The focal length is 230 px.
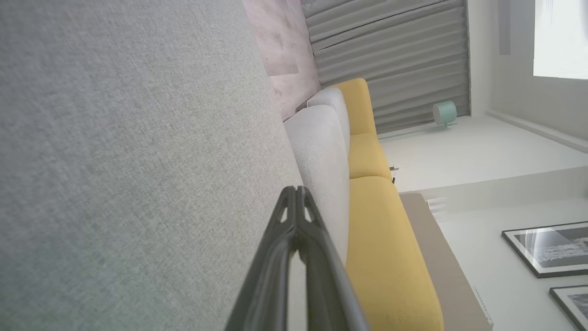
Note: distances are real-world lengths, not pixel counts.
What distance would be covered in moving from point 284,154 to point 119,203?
0.247 m

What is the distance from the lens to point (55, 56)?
0.094 meters

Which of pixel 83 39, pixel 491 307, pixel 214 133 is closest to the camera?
pixel 83 39

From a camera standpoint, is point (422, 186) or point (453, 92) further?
point (453, 92)

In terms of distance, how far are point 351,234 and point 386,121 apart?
2808mm

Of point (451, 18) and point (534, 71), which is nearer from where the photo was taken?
point (534, 71)

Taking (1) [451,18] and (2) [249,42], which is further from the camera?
(1) [451,18]

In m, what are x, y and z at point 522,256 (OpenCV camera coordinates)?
(1.438, 0.511, 1.332)

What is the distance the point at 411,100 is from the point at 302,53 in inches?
72.78

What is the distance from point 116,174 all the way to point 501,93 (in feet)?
12.900

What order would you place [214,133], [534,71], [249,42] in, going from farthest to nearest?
[534,71] > [249,42] > [214,133]

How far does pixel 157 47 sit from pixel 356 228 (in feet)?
3.839

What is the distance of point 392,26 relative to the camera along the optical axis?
292.3cm

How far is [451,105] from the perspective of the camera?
269.0 cm

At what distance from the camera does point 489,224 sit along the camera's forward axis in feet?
5.424

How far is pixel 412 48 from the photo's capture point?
298.2cm

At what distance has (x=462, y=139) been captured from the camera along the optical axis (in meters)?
2.490

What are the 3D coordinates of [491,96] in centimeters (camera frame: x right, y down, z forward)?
(270.1, -107.0, 295.2)

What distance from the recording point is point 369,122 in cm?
270.6

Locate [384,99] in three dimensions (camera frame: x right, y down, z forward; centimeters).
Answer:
(135.8, -112.1, 332.4)

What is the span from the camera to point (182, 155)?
152 mm

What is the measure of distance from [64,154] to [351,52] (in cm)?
363.6

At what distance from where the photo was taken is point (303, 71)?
7.766 ft
